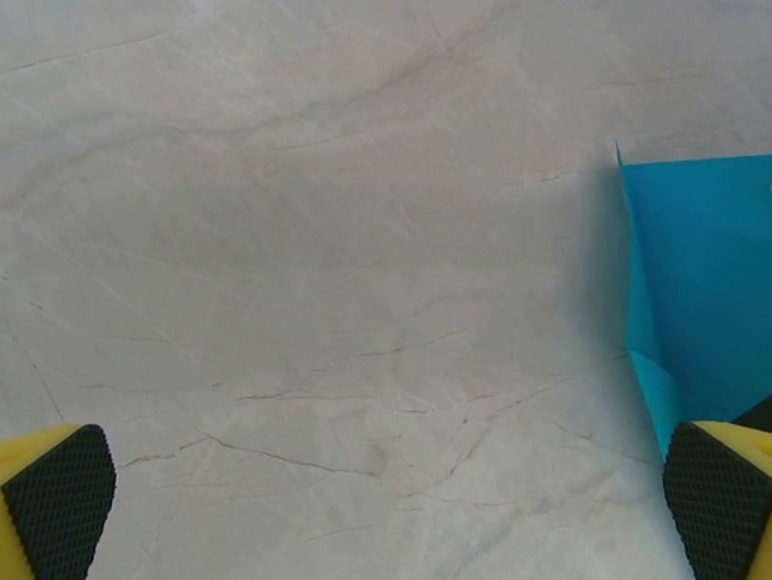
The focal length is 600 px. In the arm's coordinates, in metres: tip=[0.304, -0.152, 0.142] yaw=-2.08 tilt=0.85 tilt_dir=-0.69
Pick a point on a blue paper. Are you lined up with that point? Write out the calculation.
Blue paper: at (728, 323)
Where the gripper would land if lowered straight down: (312, 462)
Gap right in the image ≈ 0.176 m
Gap up in the image ≈ 0.055 m
Image right, in the arm's axes = (cos(yaw), sin(yaw)) = (cos(-2.08), sin(-2.08)) = (-0.487, -0.873)
Image up, in the arm's axes = (-sin(yaw), cos(yaw)) = (0.873, -0.487)
Move = gap right · image right + gap up · image up = 0.176 · (-0.487, -0.873) + 0.055 · (0.873, -0.487) = (-0.038, -0.180) m
Target = tip + move = (0.304, -0.152) + (-0.038, -0.180) = (0.266, -0.332) m
Distance to move = √((-0.038)² + (-0.180)²) = 0.184 m
Lined up (within 0.02 m)? 0.184 ≥ 0.02, so no
